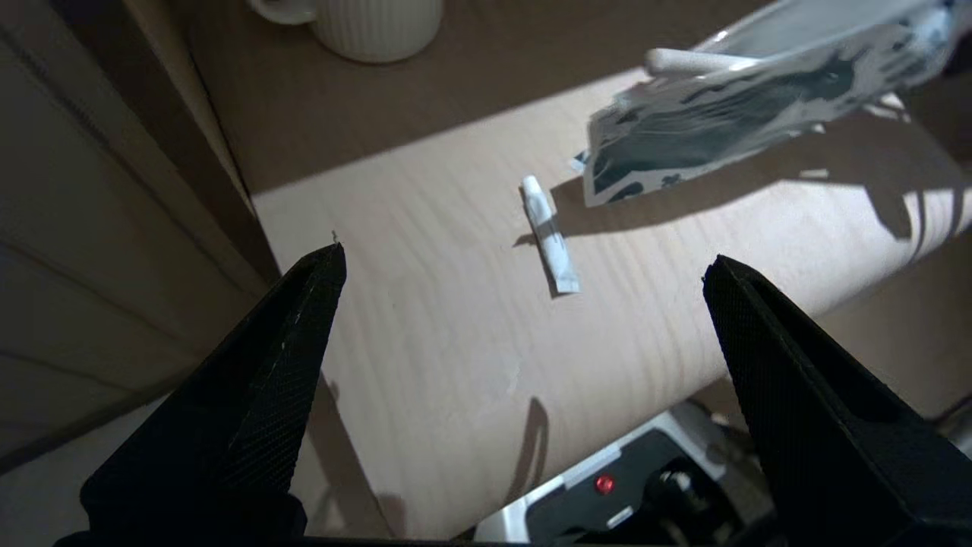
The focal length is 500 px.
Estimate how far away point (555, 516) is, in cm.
72.1
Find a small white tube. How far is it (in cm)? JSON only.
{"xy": [551, 247], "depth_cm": 28.6}
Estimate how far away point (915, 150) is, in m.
0.36
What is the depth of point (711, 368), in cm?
28.6
